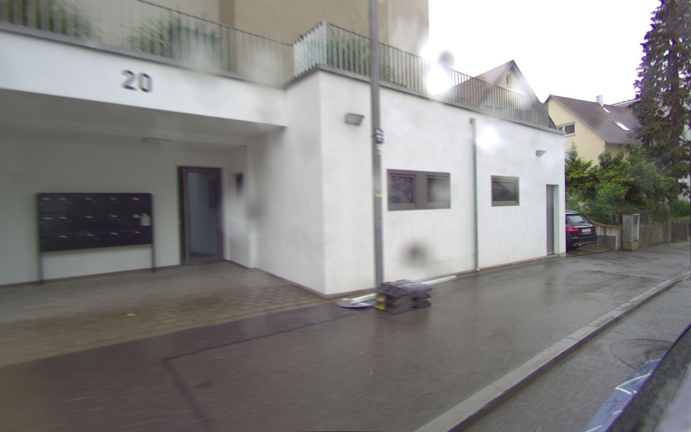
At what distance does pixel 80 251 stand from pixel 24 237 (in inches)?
32.3

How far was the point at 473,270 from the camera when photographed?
805 centimetres

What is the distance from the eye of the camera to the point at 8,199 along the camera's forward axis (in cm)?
604

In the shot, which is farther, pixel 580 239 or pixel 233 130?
pixel 580 239

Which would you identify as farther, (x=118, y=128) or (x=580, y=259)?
(x=580, y=259)

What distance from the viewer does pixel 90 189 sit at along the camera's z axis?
6.72 meters

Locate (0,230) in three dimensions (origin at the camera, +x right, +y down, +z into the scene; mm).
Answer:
(-5678, 302, 5960)

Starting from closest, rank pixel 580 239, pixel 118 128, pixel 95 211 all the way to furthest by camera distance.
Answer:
1. pixel 118 128
2. pixel 95 211
3. pixel 580 239

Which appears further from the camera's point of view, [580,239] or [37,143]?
[580,239]

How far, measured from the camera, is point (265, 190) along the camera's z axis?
7.07m

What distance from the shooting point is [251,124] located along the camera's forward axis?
20.4 ft

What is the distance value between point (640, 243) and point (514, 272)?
7.54 metres

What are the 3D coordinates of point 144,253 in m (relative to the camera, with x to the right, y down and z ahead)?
(-4.01, 0.81, 7.27)

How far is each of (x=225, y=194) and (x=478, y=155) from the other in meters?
5.92

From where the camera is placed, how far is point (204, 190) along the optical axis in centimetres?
1004

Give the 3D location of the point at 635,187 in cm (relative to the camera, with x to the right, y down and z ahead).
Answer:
(1219, -97, 1480)

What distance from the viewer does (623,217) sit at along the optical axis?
1298cm

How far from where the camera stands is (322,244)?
557cm

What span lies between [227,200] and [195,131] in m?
2.11

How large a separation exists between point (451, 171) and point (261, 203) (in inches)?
158

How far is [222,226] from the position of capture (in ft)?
27.8

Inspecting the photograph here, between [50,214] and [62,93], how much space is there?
2.83 meters

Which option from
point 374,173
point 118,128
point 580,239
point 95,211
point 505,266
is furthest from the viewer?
point 580,239
